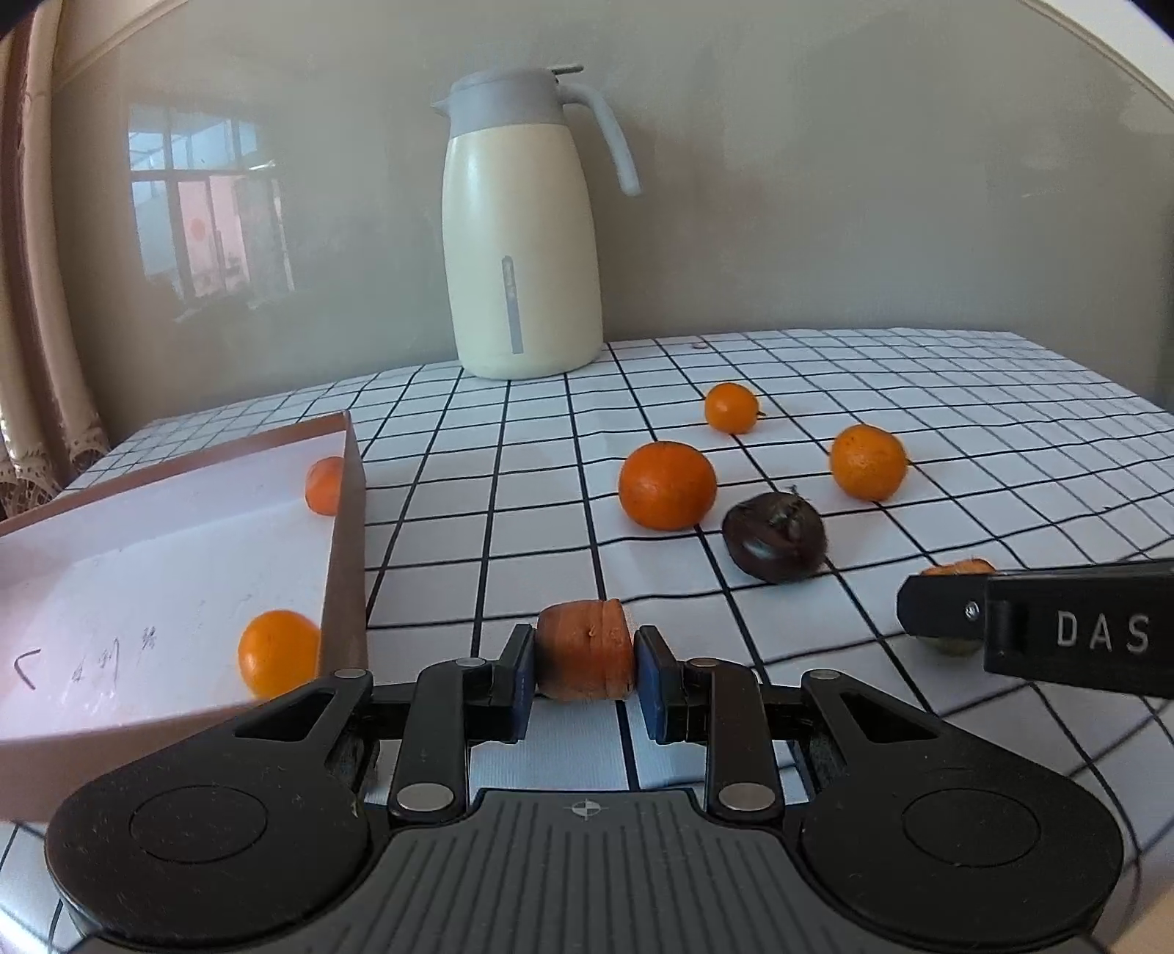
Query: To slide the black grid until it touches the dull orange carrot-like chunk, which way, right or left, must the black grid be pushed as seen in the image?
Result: left
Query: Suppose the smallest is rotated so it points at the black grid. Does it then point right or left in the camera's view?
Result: right
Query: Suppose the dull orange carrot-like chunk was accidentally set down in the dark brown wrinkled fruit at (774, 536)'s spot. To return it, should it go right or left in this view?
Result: left
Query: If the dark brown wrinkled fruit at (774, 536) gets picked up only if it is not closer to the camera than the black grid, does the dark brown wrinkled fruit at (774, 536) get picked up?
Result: no
